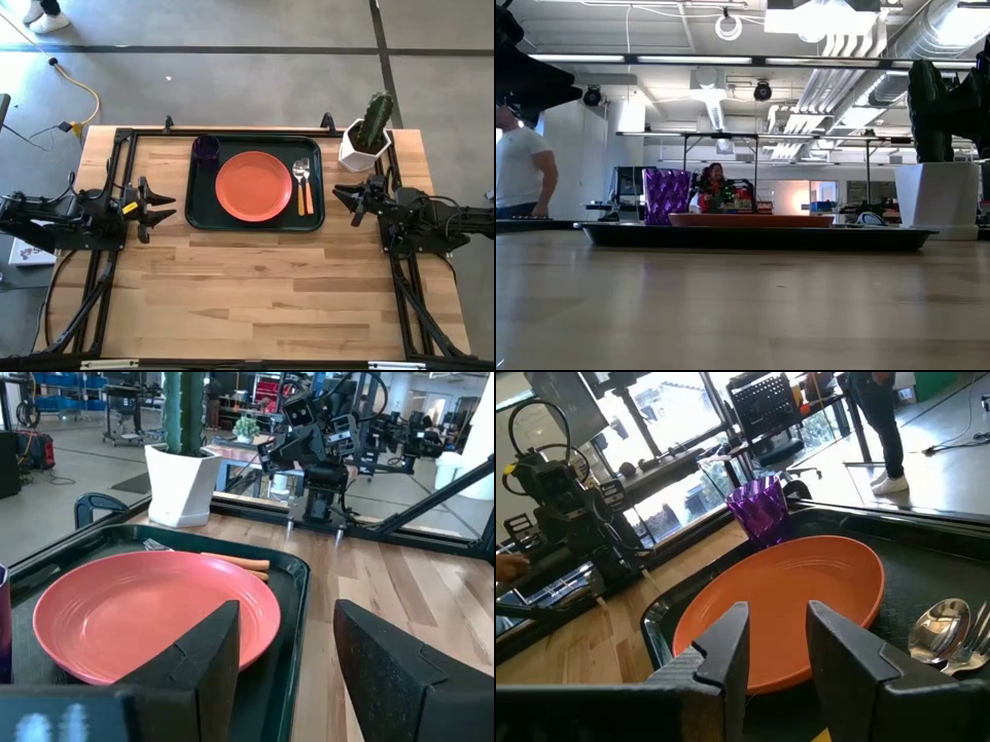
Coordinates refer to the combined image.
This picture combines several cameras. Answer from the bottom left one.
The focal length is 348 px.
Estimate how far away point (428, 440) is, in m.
1.543
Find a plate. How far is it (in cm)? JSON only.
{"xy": [146, 612], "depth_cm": 40.3}
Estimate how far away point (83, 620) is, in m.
0.368
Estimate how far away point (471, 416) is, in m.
3.951
